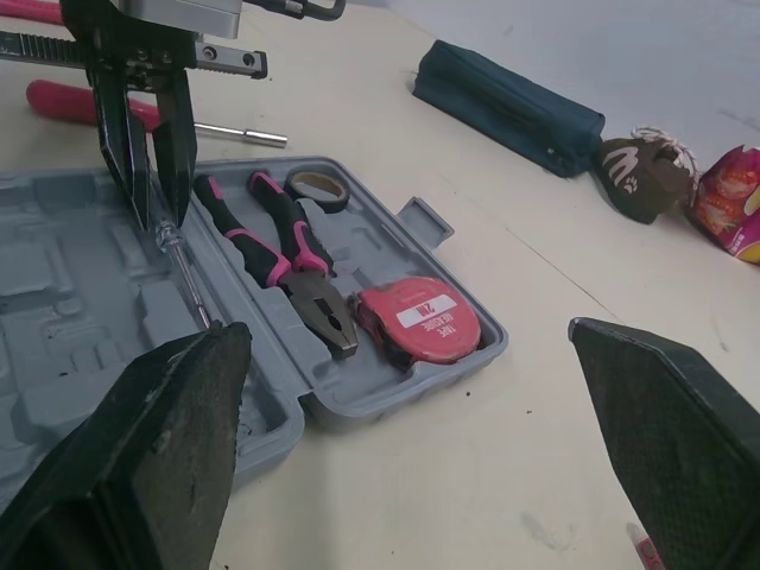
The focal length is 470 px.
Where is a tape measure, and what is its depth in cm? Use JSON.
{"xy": [418, 320], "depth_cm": 24.4}
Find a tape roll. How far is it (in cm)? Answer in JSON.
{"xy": [317, 187], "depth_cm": 33.5}
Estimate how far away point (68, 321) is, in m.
0.20
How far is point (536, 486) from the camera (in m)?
0.22
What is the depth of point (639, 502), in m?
0.08
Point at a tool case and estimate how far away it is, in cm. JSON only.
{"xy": [90, 297], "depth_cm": 20.9}
